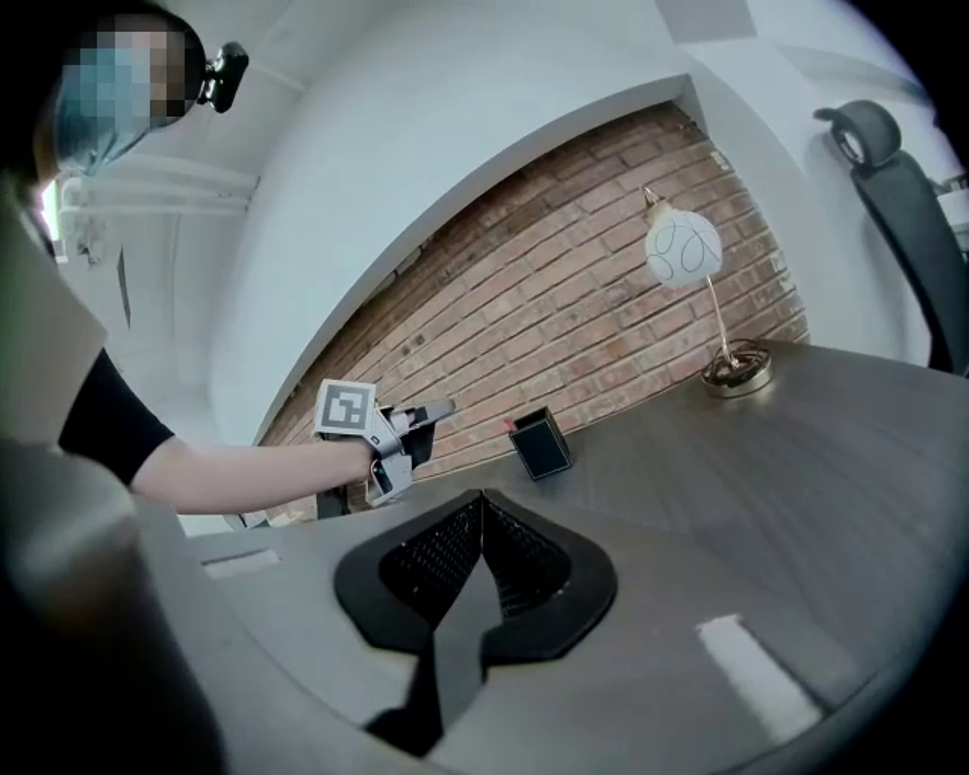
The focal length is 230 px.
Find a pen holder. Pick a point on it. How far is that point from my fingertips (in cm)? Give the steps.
Where the fingertips would meet: pixel (472, 485), depth ≈ 10.7 cm
Pen holder: pixel (541, 444), depth ≈ 43.5 cm
Forward = object depth - fingertip depth = 43.5 - 10.7 = 32.8 cm
Right of the fingertips ≈ 11.5 cm
Down from the fingertips ≈ 7.8 cm
Straight-line distance = √(forward² + right² + down²) = √(32.8² + 11.5² + 7.8²) = 35.6 cm
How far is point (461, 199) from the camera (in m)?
0.487
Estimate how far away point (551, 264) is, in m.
0.530
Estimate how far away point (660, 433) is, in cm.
35.4
